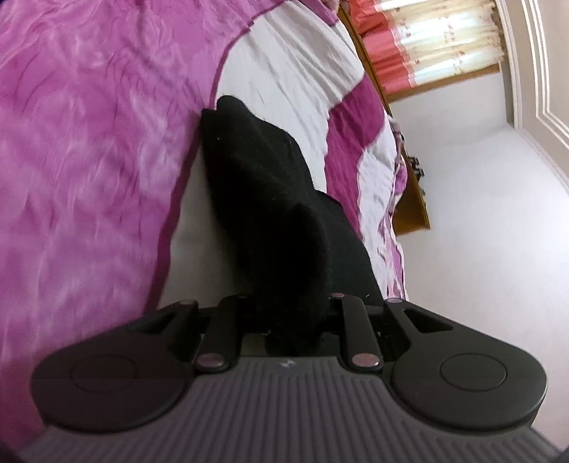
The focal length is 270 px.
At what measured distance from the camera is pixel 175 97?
0.567 ft

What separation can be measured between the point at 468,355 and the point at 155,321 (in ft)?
0.317

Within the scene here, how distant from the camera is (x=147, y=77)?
147 mm

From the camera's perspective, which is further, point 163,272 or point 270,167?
point 270,167

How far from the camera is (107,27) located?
111 millimetres

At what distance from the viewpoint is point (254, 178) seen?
0.148 metres

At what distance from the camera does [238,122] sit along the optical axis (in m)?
0.185

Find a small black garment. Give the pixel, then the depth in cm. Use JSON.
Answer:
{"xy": [270, 199], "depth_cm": 13.5}

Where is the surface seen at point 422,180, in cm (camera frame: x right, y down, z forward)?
(145.4, -42.1, 260.4)

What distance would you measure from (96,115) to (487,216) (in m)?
2.665

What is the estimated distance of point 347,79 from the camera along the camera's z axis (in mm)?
603

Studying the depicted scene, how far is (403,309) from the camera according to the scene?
88 mm

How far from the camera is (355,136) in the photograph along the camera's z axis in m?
0.688

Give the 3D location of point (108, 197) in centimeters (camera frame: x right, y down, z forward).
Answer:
(-9.0, -1.1, 10.8)

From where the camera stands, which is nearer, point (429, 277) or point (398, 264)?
point (398, 264)

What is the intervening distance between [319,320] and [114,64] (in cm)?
18.6

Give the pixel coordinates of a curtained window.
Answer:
(437, 39)

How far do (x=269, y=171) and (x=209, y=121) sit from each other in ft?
0.239

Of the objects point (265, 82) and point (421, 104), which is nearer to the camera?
point (265, 82)
